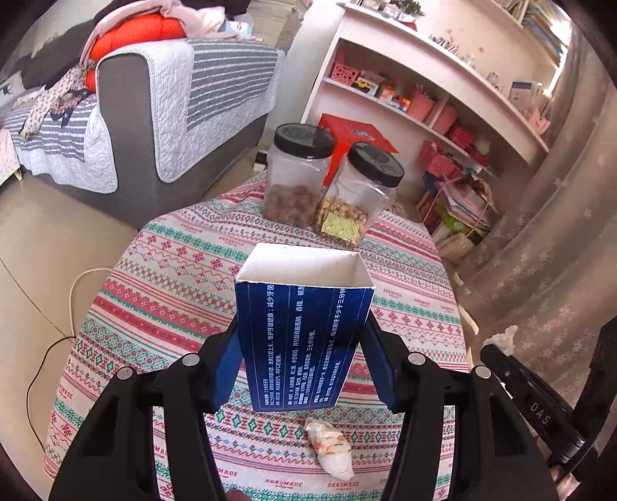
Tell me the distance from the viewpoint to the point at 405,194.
1.244 m or so.
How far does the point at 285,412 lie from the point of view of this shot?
Approximately 0.226 m.
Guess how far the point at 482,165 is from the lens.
It's about 0.825 m away.
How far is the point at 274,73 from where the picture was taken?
0.712 m or so.
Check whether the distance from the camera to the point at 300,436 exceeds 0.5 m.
no
